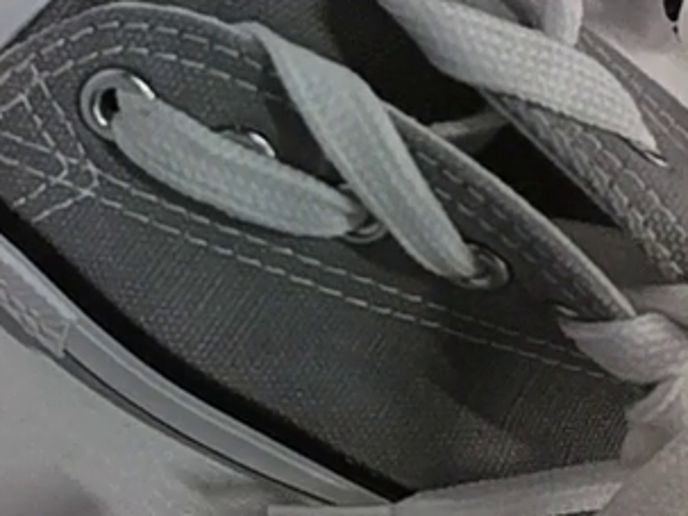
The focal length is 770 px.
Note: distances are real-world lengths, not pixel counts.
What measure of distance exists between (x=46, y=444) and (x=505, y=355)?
7.2 centimetres

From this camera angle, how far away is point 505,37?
0.09 meters

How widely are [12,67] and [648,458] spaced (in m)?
0.09

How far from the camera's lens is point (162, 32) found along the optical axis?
0.09 m

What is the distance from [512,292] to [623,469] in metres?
0.03

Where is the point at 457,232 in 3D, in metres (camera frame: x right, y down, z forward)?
(0.014, -0.003, 0.092)

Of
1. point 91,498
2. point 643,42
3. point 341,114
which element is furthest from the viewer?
point 643,42

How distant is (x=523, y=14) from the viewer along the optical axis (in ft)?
0.30

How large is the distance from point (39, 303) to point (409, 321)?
0.05 m

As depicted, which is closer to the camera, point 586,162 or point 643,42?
point 586,162

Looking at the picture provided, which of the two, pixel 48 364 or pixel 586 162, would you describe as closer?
pixel 586 162

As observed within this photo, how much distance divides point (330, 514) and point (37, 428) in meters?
0.05

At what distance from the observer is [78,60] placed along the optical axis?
0.09 meters

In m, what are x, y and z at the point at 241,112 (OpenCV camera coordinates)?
(-0.012, -0.017, 0.088)

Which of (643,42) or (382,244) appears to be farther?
(643,42)

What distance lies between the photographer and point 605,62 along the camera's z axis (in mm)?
95

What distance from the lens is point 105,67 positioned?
87mm

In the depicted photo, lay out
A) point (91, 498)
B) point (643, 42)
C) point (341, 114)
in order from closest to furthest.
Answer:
1. point (341, 114)
2. point (91, 498)
3. point (643, 42)

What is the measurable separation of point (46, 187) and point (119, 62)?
19 mm

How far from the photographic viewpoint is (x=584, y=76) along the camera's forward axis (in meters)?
0.09

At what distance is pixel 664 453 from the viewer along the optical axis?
0.08 metres

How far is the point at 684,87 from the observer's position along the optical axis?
0.17 meters

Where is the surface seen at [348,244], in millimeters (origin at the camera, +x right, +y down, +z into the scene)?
(1, -2, 98)
